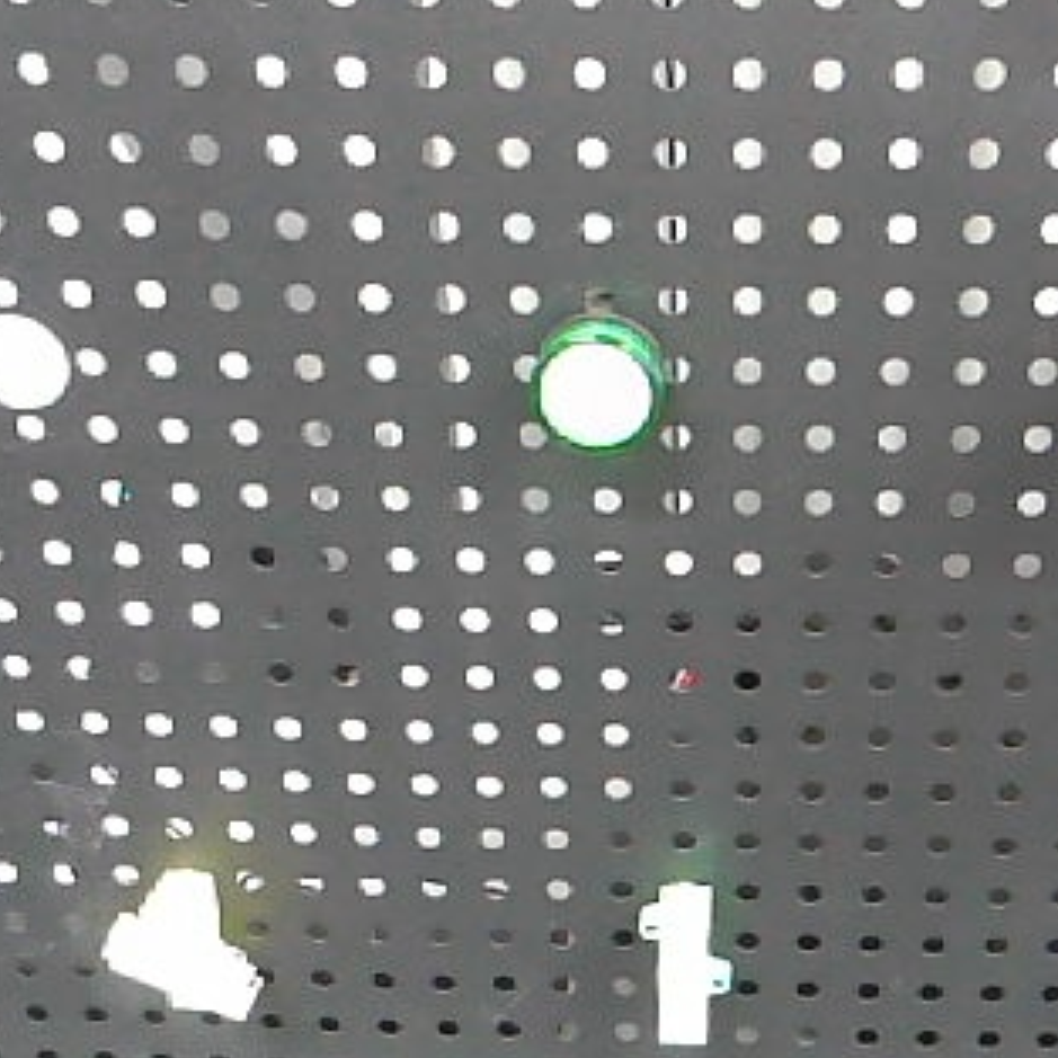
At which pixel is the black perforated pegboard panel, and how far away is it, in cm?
(488, 522), 37.5 cm
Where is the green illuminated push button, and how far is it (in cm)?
(596, 383), 34.6 cm
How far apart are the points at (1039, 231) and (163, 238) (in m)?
0.182
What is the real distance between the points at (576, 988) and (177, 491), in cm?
16.5
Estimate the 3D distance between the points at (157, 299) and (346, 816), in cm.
13.7
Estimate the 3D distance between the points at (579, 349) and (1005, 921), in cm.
18.5
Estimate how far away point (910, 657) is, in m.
0.387
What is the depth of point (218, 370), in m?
0.360
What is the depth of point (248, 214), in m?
0.344
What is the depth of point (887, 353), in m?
0.354
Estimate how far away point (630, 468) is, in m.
0.370
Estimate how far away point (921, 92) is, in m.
0.329
